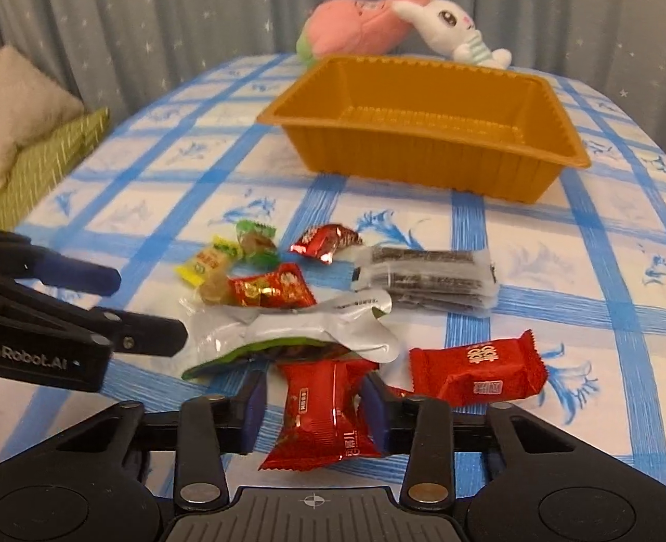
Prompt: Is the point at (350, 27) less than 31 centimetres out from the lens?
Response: No.

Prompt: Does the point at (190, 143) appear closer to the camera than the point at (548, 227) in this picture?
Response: No.

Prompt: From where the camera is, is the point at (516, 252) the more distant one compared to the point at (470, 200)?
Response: No.

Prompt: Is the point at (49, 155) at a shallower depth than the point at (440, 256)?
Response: No.

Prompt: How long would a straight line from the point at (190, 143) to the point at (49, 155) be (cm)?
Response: The straight-line distance between the point at (190, 143) and the point at (49, 155) is 60.3 centimetres.

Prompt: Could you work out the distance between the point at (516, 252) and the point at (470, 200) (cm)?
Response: The real-world distance between the point at (516, 252) and the point at (470, 200) is approximately 6.9 centimetres.

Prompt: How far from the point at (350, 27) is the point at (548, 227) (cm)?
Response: Measured in 3D, the distance from the point at (548, 227) to the point at (350, 27) is 43.0 centimetres.

